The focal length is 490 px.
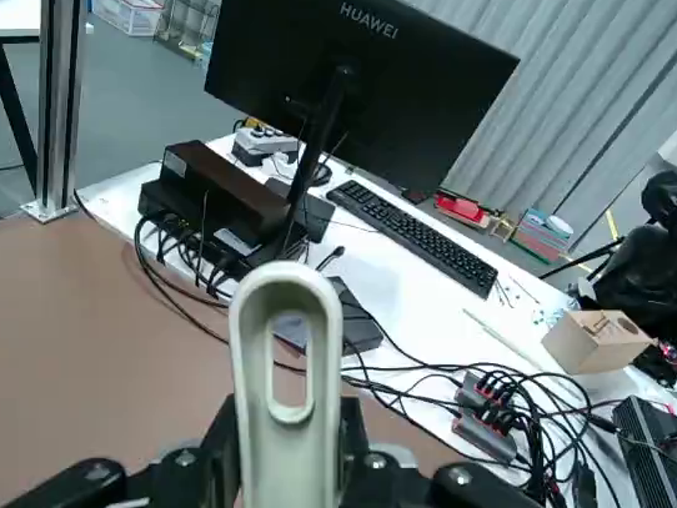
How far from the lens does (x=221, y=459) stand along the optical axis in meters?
0.113

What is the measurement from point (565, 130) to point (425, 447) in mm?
3164

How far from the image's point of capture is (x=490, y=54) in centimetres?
82.5

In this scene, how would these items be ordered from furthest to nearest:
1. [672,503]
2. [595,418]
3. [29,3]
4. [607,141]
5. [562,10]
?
1. [607,141]
2. [562,10]
3. [29,3]
4. [595,418]
5. [672,503]

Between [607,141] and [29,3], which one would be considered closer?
[29,3]

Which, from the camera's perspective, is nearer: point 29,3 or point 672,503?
point 672,503

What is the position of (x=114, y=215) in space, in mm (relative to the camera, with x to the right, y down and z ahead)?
(-386, -67, 819)

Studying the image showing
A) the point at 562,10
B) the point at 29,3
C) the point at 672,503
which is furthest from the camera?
the point at 562,10

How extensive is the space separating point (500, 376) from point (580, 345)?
0.264m

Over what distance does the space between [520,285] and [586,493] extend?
1.853 feet

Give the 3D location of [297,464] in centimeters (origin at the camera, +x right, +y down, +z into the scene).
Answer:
(-1.2, 6.3, 14.3)

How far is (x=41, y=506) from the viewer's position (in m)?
0.089

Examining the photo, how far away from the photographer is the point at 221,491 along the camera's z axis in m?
0.114

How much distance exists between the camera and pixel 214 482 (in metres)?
0.111

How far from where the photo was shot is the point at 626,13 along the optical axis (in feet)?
9.616

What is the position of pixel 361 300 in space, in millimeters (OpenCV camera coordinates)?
(42, 86, 906)

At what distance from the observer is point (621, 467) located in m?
0.821

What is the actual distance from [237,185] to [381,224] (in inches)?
16.76

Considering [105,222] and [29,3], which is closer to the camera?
[105,222]

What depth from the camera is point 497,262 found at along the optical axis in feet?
4.129

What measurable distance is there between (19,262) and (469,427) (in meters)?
0.692

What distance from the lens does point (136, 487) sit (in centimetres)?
10.2

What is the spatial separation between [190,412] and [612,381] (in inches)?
34.80
